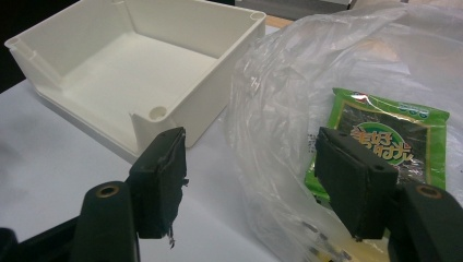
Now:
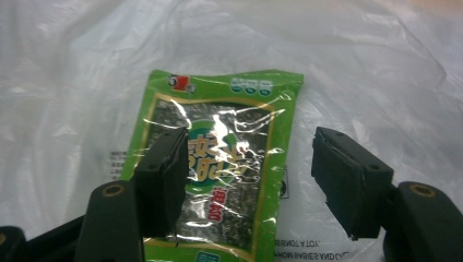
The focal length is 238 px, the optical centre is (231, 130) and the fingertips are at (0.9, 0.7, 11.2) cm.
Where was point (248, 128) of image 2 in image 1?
[411, 134]
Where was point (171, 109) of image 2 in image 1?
[354, 112]
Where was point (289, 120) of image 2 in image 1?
[442, 136]
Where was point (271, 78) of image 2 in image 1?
[428, 108]
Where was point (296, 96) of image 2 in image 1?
[445, 124]
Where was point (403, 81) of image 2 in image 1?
out of view
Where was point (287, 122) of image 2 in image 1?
[441, 137]
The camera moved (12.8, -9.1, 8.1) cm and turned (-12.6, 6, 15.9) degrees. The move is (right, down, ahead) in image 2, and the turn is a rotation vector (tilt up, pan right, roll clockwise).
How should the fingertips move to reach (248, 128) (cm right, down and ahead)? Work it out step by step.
Same point in image 1: (411, 134)
Lens distortion: small
With the camera's turn undone = (411, 134) rotated by (12.6, -6, -15.9) degrees = (369, 38)
Disparity in x = 369 - 248 = 121 px
Pixels from centre = 369 - 231 = 138 px
Depth = (focal length * move right - pixels from centre * move ahead) / disparity = (238 * 12.8 - 138 * 8.1) / 121 = (3046.4 - 1117.8) / 121 = 1928.6 / 121 = 15.9 cm
Right of the camera = (x - centre x) * depth / focal length = (248 - 231) * 15.9 / 238 = 1.1 cm
Down from the camera = (y - centre y) * depth / focal length = (128 - 130) * 15.9 / 238 = -0.1 cm
Offset = (right, down, depth) - fingertips = (1.1, -0.1, 15.9) - (0.9, 0.7, 11.2) = (0.2, -0.8, 4.7) cm
If I closed now, would that point be between the fingertips? no
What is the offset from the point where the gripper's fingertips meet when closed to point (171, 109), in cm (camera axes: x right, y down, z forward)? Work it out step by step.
Same point in image 1: (354, 112)
Lens distortion: small
With the camera's turn undone = (354, 112) rotated by (12.6, -6, -15.9) degrees = (313, 30)
Disparity in x = 313 - 171 = 142 px
Pixels from centre = 313 - 231 = 82 px
Depth = (focal length * move right - pixels from centre * move ahead) / disparity = (238 * 12.8 - 82 * 8.1) / 142 = (3046.4 - 664.2) / 142 = 2382.2 / 142 = 16.8 cm
Right of the camera = (x - centre x) * depth / focal length = (171 - 231) * 16.8 / 238 = -4.2 cm
Down from the camera = (y - centre y) * depth / focal length = (109 - 130) * 16.8 / 238 = -1.5 cm
Offset = (right, down, depth) - fingertips = (-4.2, -1.5, 16.8) - (0.9, 0.7, 11.2) = (-5.1, -2.2, 5.6) cm
If I closed now, would that point be between the fingertips? no
